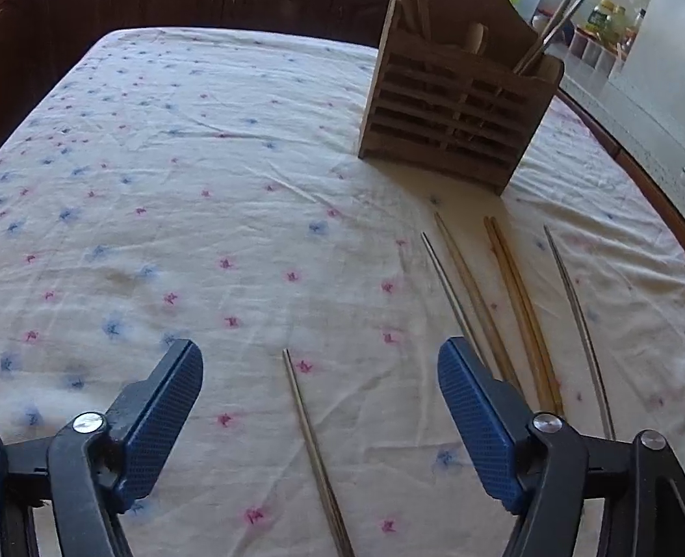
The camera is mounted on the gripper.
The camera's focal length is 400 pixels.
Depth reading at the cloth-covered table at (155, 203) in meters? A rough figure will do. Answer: 0.24
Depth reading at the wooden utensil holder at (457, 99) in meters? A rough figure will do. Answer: 0.29
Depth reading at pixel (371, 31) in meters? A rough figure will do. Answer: 1.17
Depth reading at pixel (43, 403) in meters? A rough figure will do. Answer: 0.14
